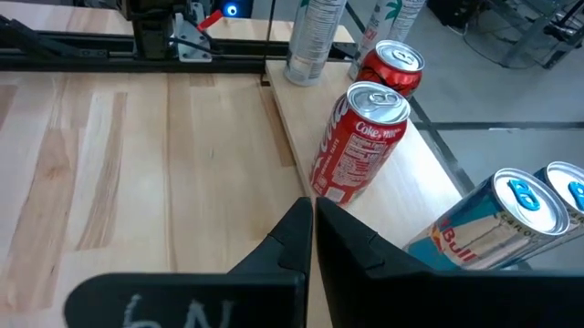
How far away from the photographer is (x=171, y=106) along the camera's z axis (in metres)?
0.43

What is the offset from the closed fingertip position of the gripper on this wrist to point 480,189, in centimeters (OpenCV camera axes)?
(12.8, 0.3, 10.5)

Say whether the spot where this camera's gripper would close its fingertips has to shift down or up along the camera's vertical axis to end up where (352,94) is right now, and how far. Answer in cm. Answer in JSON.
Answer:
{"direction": "up", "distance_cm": 7.6}

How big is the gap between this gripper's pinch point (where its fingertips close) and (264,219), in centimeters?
24.7

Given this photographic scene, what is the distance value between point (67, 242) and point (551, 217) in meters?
0.41

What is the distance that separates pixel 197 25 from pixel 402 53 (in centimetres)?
34.7

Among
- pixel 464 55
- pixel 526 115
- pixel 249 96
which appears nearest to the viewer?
pixel 249 96

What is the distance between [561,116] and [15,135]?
3201 millimetres

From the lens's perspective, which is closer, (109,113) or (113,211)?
(113,211)

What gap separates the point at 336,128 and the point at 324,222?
180 millimetres

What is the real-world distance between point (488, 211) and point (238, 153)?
290 millimetres

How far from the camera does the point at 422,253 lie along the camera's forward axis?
0.26 meters

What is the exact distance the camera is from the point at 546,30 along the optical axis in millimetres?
2807

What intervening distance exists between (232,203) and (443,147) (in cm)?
178.4

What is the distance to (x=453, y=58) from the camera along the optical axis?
259.4 cm

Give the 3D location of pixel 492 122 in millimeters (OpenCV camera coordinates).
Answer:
(1441, -274, 2092)

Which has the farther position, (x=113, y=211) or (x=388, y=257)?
(x=113, y=211)

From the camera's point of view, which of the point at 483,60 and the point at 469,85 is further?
the point at 483,60

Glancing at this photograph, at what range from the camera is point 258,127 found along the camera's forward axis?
0.44 meters

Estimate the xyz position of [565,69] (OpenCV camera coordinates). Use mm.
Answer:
(2714, -899, 2890)

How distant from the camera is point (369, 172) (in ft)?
0.91

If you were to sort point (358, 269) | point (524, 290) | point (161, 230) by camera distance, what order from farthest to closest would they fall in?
point (161, 230) > point (358, 269) > point (524, 290)

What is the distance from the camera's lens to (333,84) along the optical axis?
1.523 feet

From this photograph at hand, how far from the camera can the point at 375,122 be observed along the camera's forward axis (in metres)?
0.23

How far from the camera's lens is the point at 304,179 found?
345 millimetres

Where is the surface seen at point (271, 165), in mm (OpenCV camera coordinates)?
(-25, 6, 398)

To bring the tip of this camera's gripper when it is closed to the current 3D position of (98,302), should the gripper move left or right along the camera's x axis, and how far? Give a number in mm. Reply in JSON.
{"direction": "left", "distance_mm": 33}
